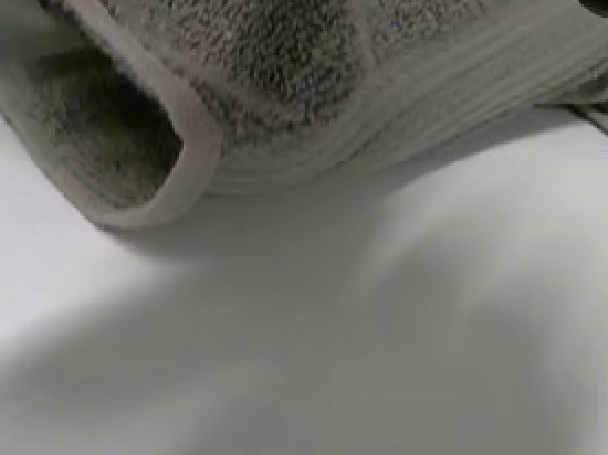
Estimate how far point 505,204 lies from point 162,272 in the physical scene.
~0.099 m
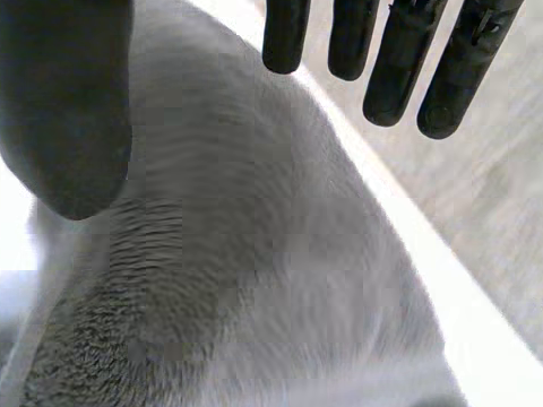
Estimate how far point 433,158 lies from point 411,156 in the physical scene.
~0.033 m
